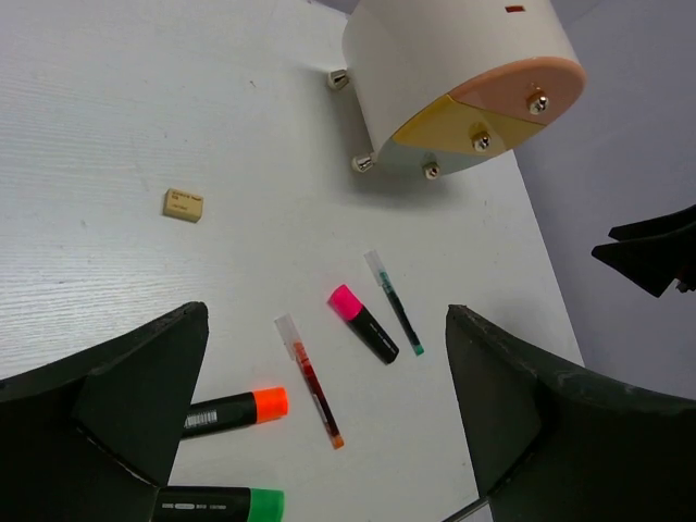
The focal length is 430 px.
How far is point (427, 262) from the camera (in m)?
0.59
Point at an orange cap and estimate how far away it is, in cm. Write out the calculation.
Position in the image: (272, 401)
Edge pixels: (255, 407), (288, 402)
Size in the image = sqrt((288 - 255)^2 + (407 - 402)^2) = 33 px
Actual size ≈ 3.0 cm
Depth = focal length * actual size / size in the image = 430 * 3.0 / 33 = 39.1 cm
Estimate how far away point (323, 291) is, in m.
0.47
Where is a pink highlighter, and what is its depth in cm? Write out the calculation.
Position in the image: (349, 307)
Edge pixels: (335, 291), (394, 358)
Size in the image = sqrt((394 - 335)^2 + (358 - 291)^2) = 89 px
Actual size ≈ 10.5 cm
Depth = focal length * actual size / size in the image = 430 * 10.5 / 89 = 50.7 cm
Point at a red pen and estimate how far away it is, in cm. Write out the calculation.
Position in the image: (286, 326)
Edge pixels: (282, 318), (340, 446)
Size in the image = sqrt((340 - 282)^2 + (446 - 318)^2) = 141 px
Actual size ≈ 13.9 cm
Depth = focal length * actual size / size in the image = 430 * 13.9 / 141 = 42.4 cm
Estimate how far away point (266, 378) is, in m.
0.40
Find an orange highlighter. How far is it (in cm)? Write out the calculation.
Position in the image: (247, 408)
Edge pixels: (230, 397), (236, 427)
Size in the image = sqrt((236 - 230)^2 + (427 - 397)^2) = 31 px
Actual size ≈ 2.6 cm
Depth = focal length * actual size / size in the image = 430 * 2.6 / 31 = 36.1 cm
